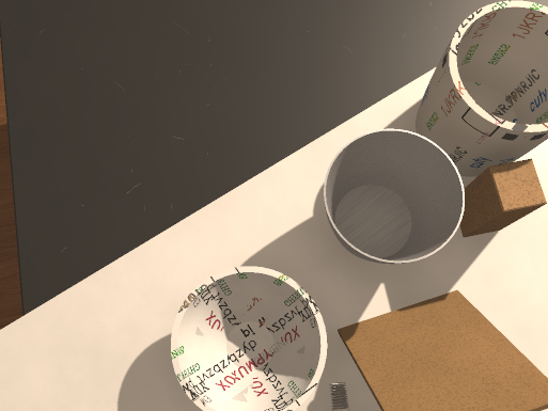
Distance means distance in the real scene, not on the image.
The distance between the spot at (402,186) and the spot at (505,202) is 3.1 inches.
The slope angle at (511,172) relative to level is 0°.
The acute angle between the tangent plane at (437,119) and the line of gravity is 2°.
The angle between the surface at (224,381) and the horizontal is 51°.
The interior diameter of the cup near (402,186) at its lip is 3.4 inches.
